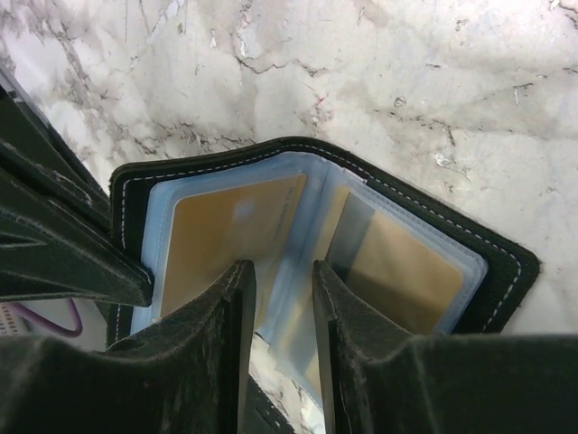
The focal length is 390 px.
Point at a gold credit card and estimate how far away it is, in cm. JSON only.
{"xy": [231, 223], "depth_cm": 13.2}
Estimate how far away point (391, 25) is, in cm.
12.2
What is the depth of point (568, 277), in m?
0.100
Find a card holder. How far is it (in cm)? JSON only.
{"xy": [284, 203], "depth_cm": 14.5}
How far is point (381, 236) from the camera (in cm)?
13.1
